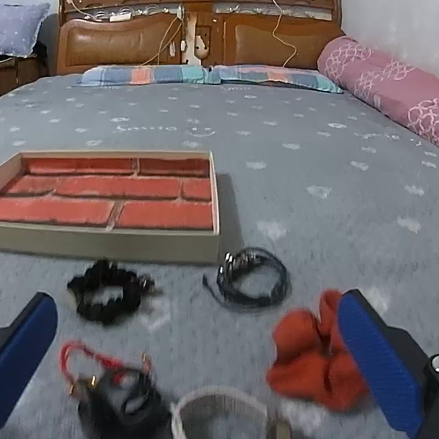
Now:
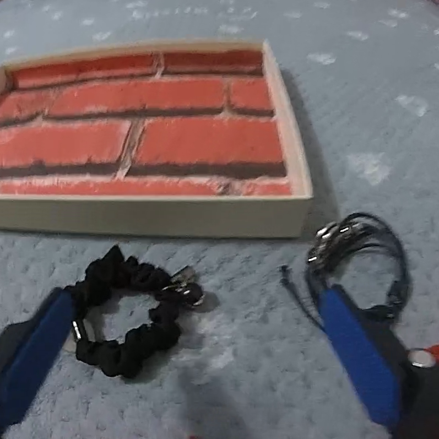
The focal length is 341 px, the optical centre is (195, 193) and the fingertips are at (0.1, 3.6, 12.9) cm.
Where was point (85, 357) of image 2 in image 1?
[83, 310]
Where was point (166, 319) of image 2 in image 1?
[132, 292]
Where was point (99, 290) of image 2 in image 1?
[93, 280]
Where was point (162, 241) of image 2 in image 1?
[132, 263]
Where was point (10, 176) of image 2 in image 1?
[31, 225]
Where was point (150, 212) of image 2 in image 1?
[124, 241]
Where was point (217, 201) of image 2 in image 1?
[165, 235]
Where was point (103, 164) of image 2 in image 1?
[96, 224]
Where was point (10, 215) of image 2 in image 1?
[33, 241]
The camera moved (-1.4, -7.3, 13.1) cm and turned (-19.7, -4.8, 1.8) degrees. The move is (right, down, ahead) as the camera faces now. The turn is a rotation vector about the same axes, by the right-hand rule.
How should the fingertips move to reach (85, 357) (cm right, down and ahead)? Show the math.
In image 1: (83, 310)
Lens distortion: significant, but it mostly cancels in the depth
Corrected for the turn = (83, 310) rotated by (19.7, 4.8, -1.8) degrees = (121, 190)
Disparity in y = 190 - 357 = -167 px
Pixels from centre = 190 - 193 = -3 px
Depth = (focal length * move down - pixels from centre * move ahead) / disparity = (341 * (-7.3) - (-3) * 13.1) / (-167) = (-2489.3 - (-39.3)) / (-167) = -2450 / (-167) = 14.7 cm
Right of the camera: about -5.4 cm
Down from the camera: about 8.0 cm
Offset = (right, down, depth) - fingertips = (-5.4, 8.0, 14.7) - (0.1, 3.6, 12.9) = (-5.5, 4.4, 1.8) cm
Would the fingertips close on that exact spot? no
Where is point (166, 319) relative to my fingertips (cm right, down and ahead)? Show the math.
In image 1: (132, 292)
Lens distortion: small
Corrected for the turn = (132, 292) rotated by (19.7, 4.8, -1.8) degrees = (164, 173)
Disparity in y = 173 - 319 = -146 px
Pixels from centre = 173 - 193 = -20 px
Depth = (focal length * move down - pixels from centre * move ahead) / disparity = (341 * (-7.3) - (-20) * 13.1) / (-146) = (-2489.3 - (-262)) / (-146) = -2227.3 / (-146) = 15.3 cm
Right of the camera: about -1.4 cm
Down from the camera: about 6.0 cm
Offset = (right, down, depth) - fingertips = (-1.4, 6.0, 15.3) - (0.1, 3.6, 12.9) = (-1.5, 2.4, 2.4) cm
Would the fingertips close on that exact spot? no
